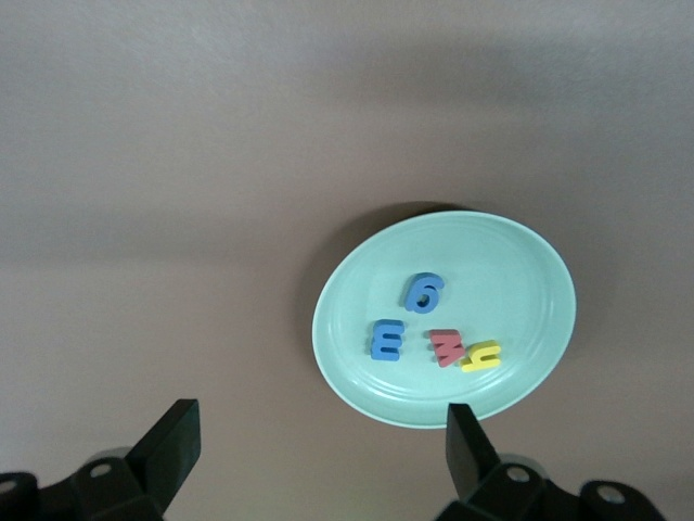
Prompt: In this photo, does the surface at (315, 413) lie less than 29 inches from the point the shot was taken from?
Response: yes

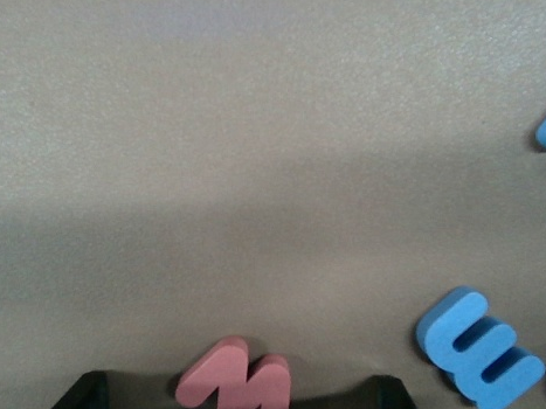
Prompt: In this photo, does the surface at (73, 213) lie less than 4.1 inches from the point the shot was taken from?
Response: no

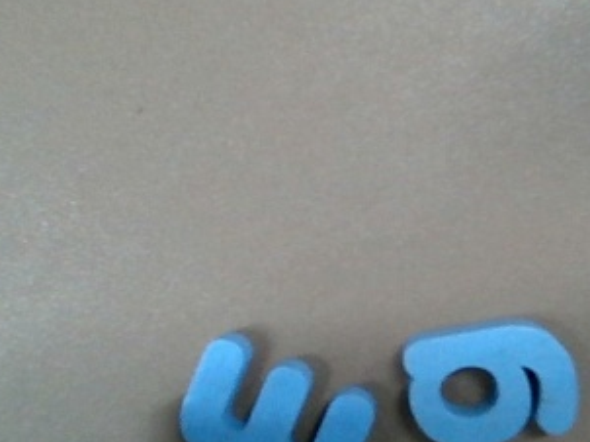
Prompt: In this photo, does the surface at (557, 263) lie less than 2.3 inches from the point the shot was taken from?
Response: no

